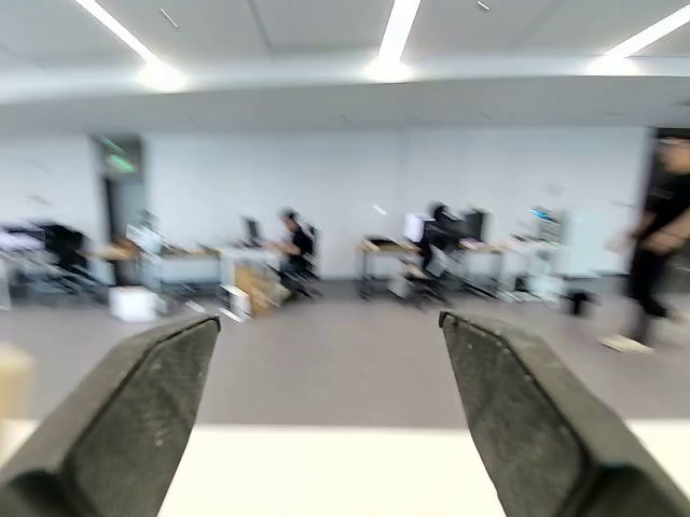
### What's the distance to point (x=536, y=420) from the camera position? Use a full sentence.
Relative to the camera, point (x=536, y=420) sits at a depth of 0.060 m.

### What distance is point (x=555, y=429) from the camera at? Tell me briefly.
Looking through the camera, point (x=555, y=429) is about 0.056 m away.

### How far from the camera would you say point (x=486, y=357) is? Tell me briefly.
The z-distance from the camera to point (x=486, y=357) is 0.074 m.

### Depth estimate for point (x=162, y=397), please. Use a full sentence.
From the viewpoint of this photo, point (x=162, y=397) is 0.071 m away.

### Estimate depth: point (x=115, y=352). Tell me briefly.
By my estimate, point (x=115, y=352) is 0.068 m from the camera.

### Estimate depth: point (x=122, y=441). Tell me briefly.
In camera coordinates, point (x=122, y=441) has a depth of 0.059 m.

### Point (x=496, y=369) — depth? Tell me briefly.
Point (x=496, y=369) has a depth from the camera of 0.070 m.

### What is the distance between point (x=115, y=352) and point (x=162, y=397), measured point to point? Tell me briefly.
The distance separating point (x=115, y=352) and point (x=162, y=397) is roughly 0.013 m.

